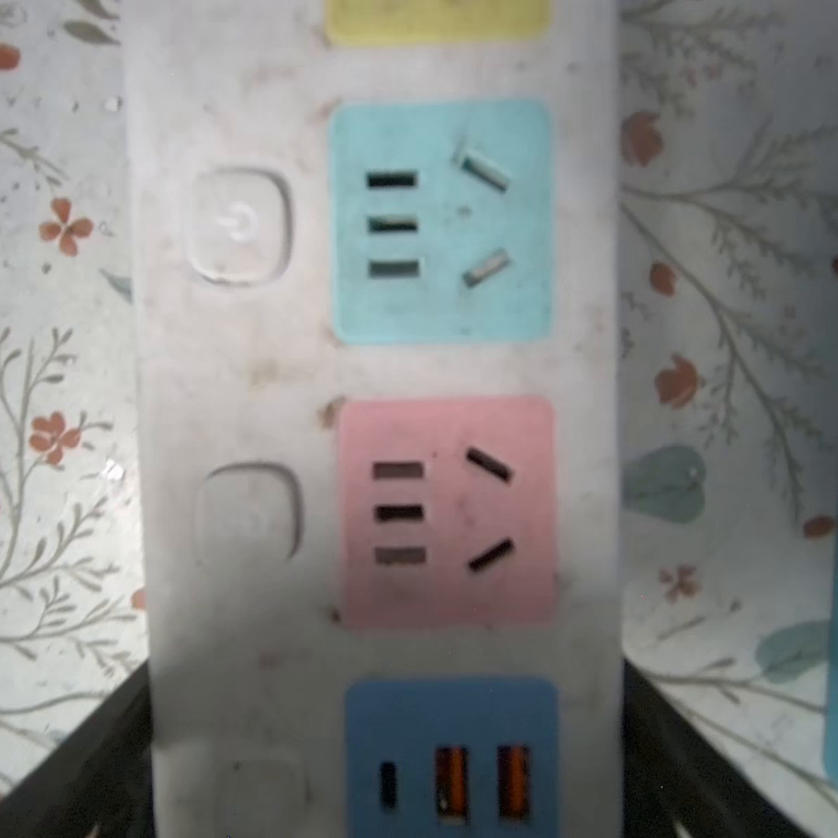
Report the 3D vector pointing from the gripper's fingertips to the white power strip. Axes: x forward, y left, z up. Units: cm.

(-2.3, 0.1, 8.1)

